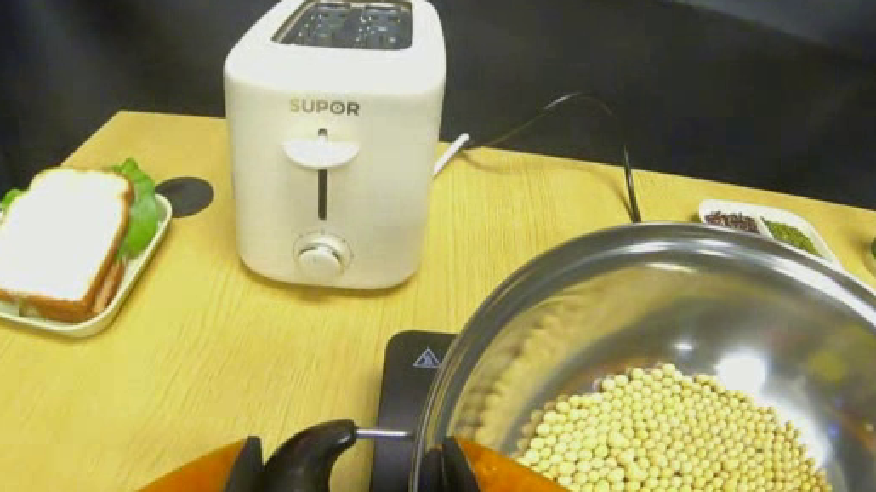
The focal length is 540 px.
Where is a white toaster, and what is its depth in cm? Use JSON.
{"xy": [339, 65], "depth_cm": 26.1}
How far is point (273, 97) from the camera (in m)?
0.259
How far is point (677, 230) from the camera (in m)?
0.218
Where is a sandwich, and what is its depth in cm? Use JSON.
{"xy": [73, 232], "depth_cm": 29.8}
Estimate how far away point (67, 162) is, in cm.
44.6
